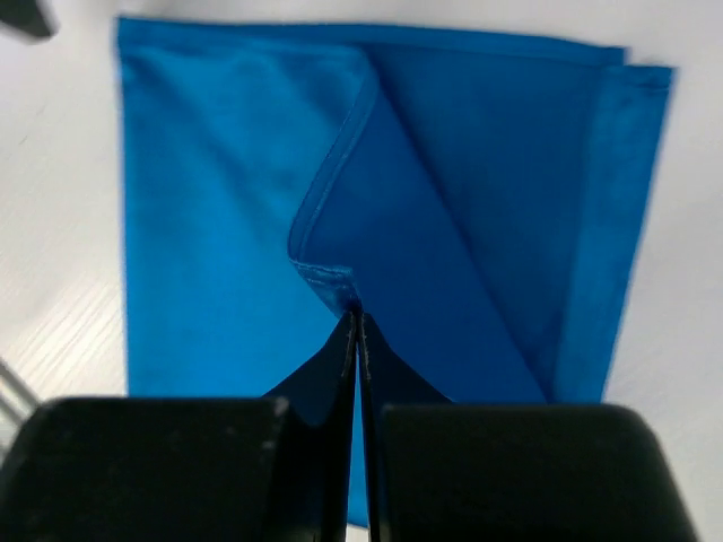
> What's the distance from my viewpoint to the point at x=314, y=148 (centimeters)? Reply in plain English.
Close to 20.5 centimetres.
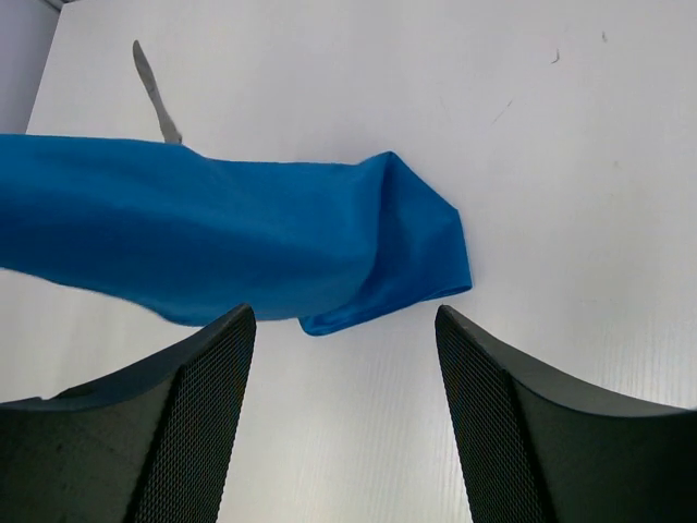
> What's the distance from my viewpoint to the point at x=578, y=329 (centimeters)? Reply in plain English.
Close to 34.6 centimetres.
